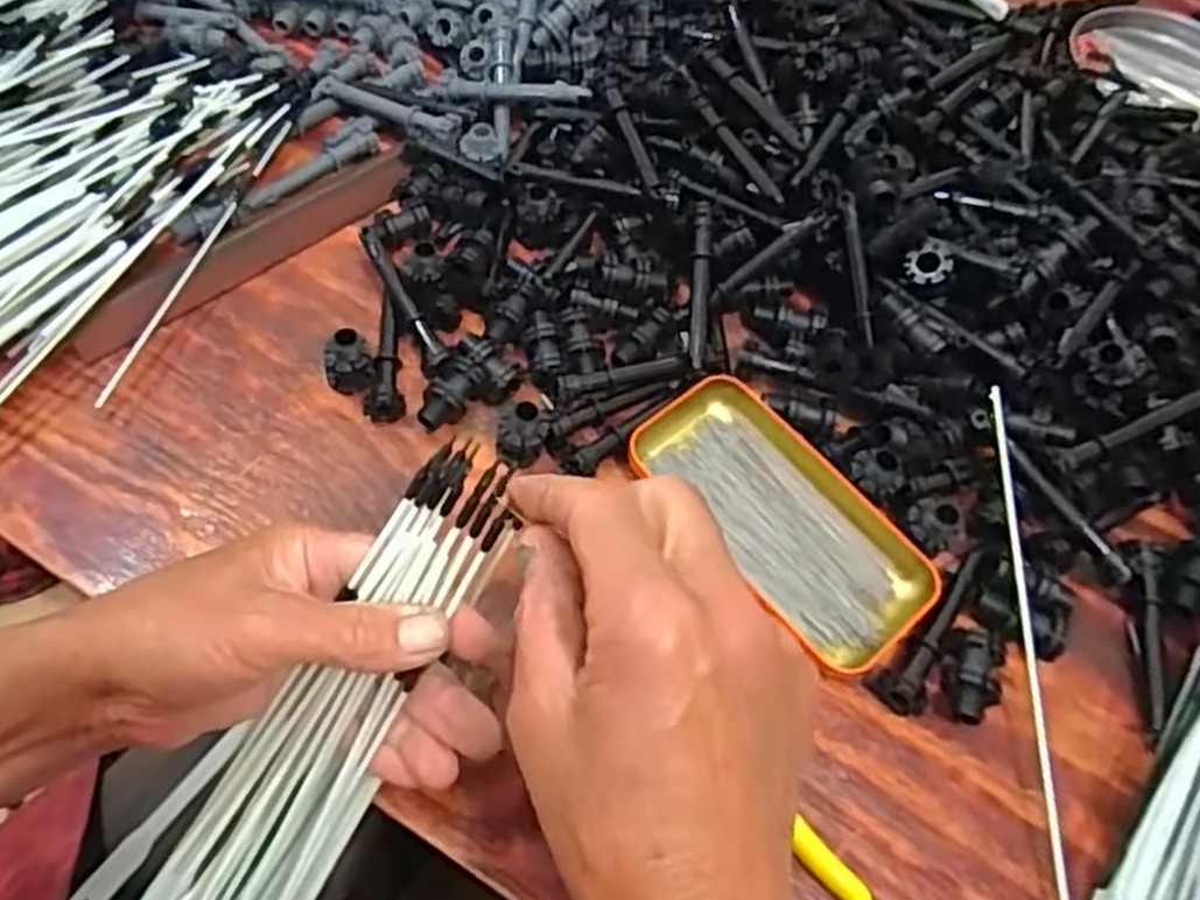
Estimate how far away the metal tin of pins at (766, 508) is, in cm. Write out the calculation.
Edge pixels: (663, 407), (899, 643)
Physical size ≈ 16.1 cm
Size in the image = sqrt((899 - 663)^2 + (643 - 407)^2) = 334 px
Focal length ≈ 920 px
Depth = focal length * physical size / size in the image = 920 * 16.1 / 334 = 44.3 cm
